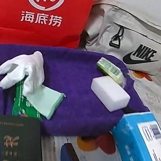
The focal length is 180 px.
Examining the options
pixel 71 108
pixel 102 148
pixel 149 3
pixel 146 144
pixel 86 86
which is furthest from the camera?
pixel 149 3

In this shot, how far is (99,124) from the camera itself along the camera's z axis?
0.312m

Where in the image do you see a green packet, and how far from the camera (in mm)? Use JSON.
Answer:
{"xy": [22, 104], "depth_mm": 299}

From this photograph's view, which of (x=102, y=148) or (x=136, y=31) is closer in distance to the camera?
(x=102, y=148)

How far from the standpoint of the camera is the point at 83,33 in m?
0.512

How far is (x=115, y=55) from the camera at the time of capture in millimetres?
514

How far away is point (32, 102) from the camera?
0.983 ft

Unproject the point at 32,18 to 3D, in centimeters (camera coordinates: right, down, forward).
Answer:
(-10.5, -14.9, 39.4)

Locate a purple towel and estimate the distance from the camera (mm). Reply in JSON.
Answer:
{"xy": [63, 74], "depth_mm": 416}

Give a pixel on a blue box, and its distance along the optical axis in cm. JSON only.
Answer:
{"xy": [147, 150], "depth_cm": 27.7}

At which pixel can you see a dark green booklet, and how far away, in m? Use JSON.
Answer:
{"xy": [13, 159], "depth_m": 0.179}

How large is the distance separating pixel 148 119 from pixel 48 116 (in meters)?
0.197

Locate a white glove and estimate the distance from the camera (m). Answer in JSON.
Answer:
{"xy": [25, 71], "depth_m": 0.297}

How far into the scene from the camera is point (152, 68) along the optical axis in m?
0.582

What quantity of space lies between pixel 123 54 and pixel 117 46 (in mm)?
34

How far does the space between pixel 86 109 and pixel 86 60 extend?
0.506 ft

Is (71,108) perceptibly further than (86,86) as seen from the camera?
No

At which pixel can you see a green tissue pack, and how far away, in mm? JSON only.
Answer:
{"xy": [111, 69], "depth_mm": 413}

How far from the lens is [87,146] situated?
30.6cm

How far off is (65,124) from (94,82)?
0.481 feet

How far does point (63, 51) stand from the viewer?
1.434 feet

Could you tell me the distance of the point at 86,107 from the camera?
14.45 inches

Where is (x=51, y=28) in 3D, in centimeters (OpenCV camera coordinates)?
(-6.6, -12.8, 42.6)
